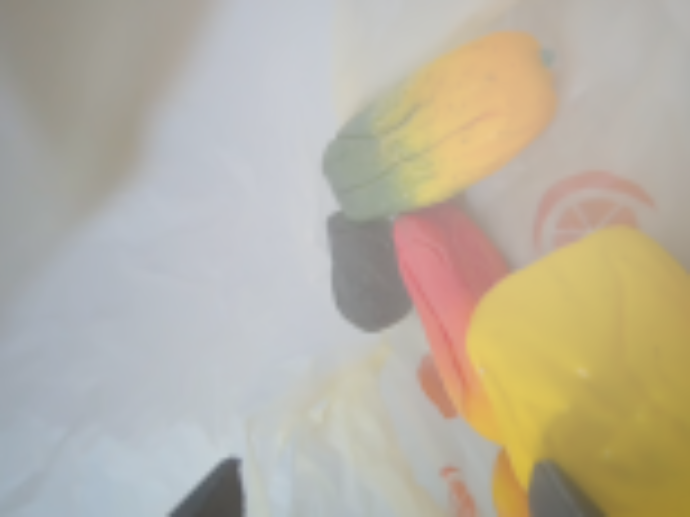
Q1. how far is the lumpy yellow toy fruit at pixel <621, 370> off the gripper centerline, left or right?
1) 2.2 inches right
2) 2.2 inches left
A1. 1) 2.2 inches right

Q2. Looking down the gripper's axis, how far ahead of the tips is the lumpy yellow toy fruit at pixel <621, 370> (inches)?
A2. 0.3 inches

